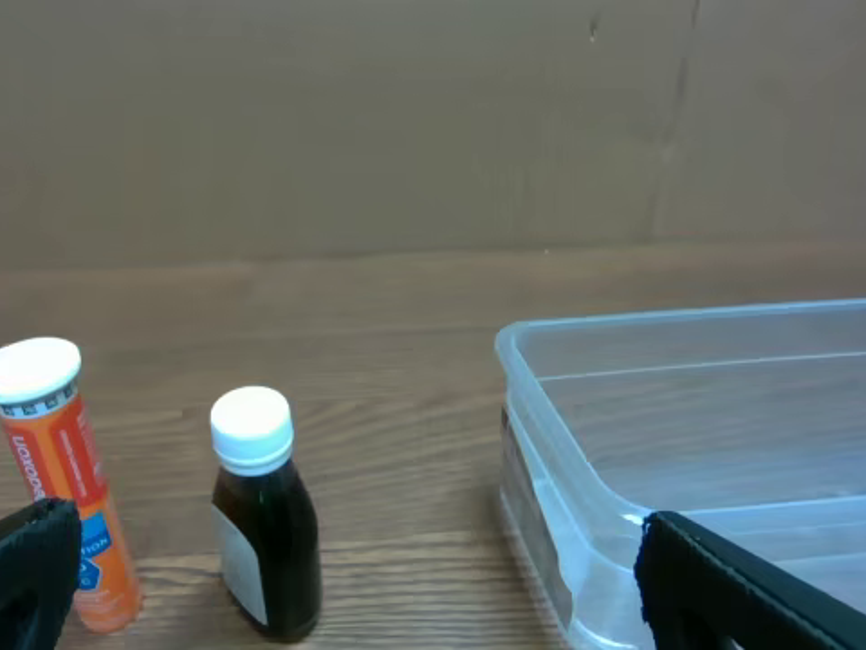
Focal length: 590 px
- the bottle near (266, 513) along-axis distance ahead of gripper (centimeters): 9.6
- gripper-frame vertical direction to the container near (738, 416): down
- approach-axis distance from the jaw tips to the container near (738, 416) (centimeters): 21.2
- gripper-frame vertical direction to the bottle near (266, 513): down
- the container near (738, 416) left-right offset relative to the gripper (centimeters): 22.3 right
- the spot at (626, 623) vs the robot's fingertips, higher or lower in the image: lower
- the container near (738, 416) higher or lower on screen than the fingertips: higher
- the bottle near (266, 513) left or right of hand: left
